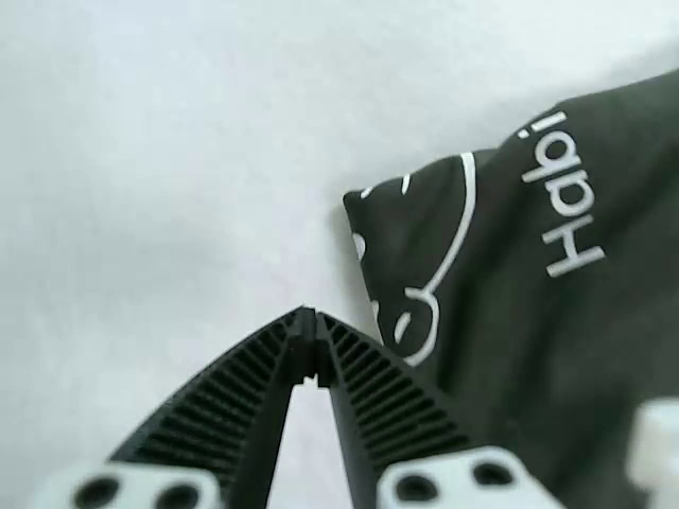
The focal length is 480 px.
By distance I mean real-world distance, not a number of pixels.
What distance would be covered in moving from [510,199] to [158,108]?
0.138 meters

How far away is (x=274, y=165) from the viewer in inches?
7.40

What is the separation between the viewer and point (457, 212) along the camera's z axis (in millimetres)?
167

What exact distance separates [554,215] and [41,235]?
195 millimetres

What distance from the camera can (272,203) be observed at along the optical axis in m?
0.188

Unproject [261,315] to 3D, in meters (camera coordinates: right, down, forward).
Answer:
(-0.030, 0.023, 0.188)

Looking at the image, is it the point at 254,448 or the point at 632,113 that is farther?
the point at 632,113

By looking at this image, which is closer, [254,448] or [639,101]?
[254,448]

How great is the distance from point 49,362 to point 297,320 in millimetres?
128

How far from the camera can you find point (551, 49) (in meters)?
0.183

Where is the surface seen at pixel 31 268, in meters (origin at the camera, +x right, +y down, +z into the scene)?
(-0.123, 0.005, 0.192)

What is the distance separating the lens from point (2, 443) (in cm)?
19.4

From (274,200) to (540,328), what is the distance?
10.9 cm

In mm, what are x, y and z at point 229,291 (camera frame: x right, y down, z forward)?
(-43, 14, 189)

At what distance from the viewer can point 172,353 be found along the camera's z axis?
0.622 ft

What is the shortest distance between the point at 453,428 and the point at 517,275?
95 millimetres

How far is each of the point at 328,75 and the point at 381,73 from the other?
2.1cm

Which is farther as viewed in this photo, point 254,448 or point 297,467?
point 297,467

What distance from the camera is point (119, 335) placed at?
0.626 ft

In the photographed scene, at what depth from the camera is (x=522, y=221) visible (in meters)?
0.168

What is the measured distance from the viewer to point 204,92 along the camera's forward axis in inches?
7.46
